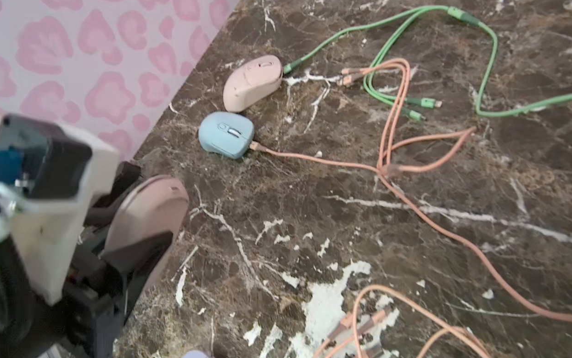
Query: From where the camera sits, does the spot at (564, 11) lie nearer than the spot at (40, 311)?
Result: Nope
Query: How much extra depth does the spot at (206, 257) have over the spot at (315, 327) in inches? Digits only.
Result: 4.2
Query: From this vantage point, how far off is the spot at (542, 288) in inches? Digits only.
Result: 8.9
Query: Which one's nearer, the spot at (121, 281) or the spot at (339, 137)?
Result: spot at (121, 281)
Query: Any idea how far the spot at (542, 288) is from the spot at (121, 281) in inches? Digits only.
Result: 12.3
